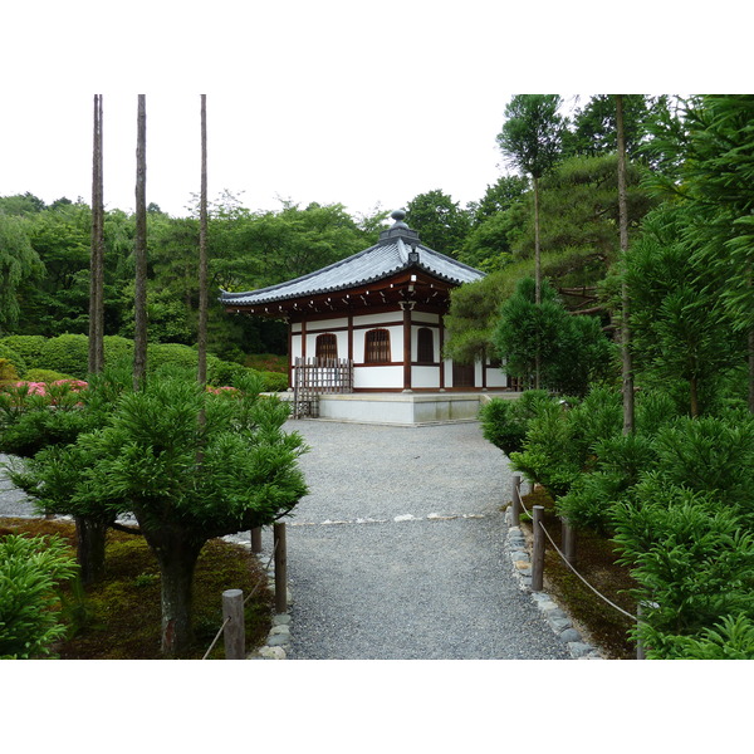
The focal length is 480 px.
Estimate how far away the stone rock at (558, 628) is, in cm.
219.3
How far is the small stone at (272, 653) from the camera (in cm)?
198.9
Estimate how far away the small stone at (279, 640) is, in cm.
210.9
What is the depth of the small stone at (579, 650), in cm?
200.4
